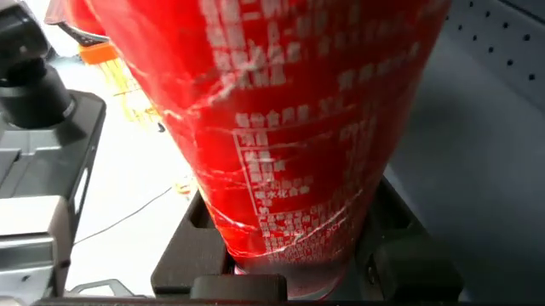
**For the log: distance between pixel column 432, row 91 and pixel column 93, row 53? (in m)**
0.733 m

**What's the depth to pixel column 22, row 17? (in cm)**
33.3 cm

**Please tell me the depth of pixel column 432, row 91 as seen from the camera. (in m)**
0.274 m

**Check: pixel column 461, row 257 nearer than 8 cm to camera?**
nope

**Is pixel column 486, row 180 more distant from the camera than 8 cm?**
yep

